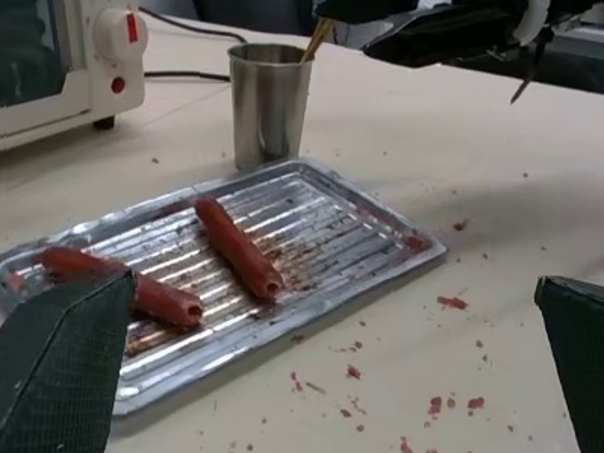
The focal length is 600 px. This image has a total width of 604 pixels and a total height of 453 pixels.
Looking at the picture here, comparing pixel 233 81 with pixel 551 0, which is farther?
pixel 233 81

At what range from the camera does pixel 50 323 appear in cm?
7.2

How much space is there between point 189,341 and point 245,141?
20.8cm

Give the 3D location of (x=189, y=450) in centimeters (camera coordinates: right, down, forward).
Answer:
(-4.1, 8.2, 21.3)

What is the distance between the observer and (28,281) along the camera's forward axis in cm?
29.9

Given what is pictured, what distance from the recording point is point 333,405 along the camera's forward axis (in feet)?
0.79

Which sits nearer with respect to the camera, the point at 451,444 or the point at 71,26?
the point at 451,444

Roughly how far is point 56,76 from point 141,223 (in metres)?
0.13

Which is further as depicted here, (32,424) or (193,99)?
(193,99)

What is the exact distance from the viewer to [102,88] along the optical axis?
0.43 m

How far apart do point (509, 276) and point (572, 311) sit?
0.845 feet

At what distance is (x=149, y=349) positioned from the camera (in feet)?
0.83

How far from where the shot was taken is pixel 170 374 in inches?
9.42

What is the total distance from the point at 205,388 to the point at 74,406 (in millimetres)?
171

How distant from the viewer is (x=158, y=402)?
22.9 centimetres

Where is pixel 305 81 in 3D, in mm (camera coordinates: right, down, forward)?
(1, -99, 415)

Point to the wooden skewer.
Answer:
(315, 41)

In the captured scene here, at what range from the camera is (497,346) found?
0.927 feet
